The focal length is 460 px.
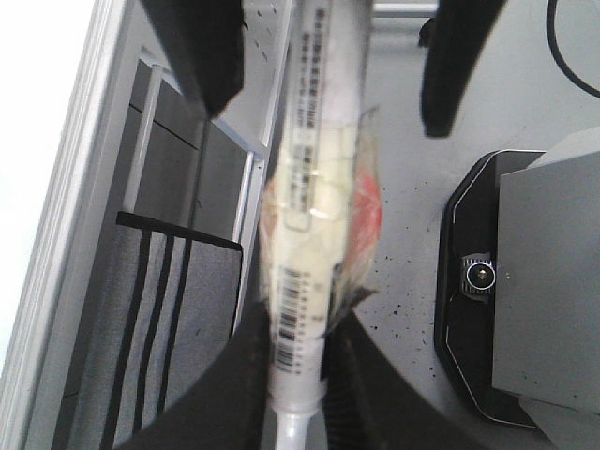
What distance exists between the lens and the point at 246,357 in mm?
86

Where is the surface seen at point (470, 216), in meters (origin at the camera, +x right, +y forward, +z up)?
(0.328, 0.898, -0.019)

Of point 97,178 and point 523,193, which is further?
point 523,193

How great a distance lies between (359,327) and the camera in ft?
0.33

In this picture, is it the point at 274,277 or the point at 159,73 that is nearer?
the point at 274,277

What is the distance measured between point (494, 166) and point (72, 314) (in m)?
0.82

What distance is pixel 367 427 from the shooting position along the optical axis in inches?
2.59

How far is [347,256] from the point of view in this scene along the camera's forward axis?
9.7 cm

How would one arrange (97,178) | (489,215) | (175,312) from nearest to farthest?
(97,178) < (175,312) < (489,215)

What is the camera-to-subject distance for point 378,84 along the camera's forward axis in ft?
3.71

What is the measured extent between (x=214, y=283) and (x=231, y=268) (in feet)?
0.18

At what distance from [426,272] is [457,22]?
98.9 centimetres

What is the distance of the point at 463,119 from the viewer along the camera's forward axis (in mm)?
1073

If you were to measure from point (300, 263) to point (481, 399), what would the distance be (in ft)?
2.87

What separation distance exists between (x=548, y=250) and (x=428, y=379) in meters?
0.44

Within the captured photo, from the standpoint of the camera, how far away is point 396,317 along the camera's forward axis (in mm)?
1008

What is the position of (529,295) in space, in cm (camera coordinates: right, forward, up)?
(34.0, 69.3, -13.3)

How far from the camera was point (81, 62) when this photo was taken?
0.29 meters

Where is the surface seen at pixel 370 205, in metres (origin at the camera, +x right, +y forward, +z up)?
(0.015, 0.101, 0.000)

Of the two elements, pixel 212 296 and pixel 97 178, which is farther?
pixel 212 296

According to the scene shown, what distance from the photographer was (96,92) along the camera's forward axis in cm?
29.4

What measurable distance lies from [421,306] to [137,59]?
81.5 centimetres

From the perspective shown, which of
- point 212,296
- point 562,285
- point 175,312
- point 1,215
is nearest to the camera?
point 1,215
